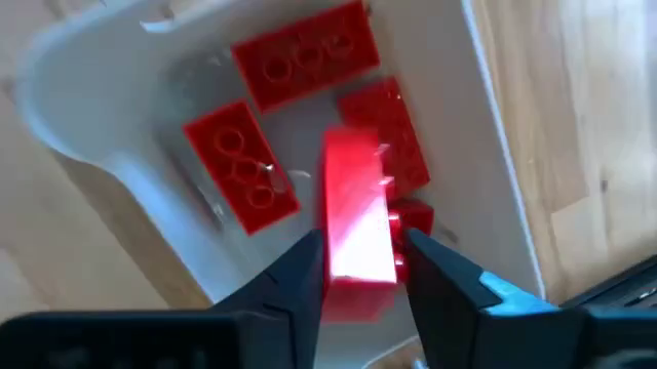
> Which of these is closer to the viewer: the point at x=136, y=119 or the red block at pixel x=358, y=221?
The red block at pixel x=358, y=221
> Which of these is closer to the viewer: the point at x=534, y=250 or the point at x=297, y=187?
The point at x=297, y=187
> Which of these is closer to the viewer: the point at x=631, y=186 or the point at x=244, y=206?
The point at x=244, y=206
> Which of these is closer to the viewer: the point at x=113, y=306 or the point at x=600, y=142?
The point at x=113, y=306
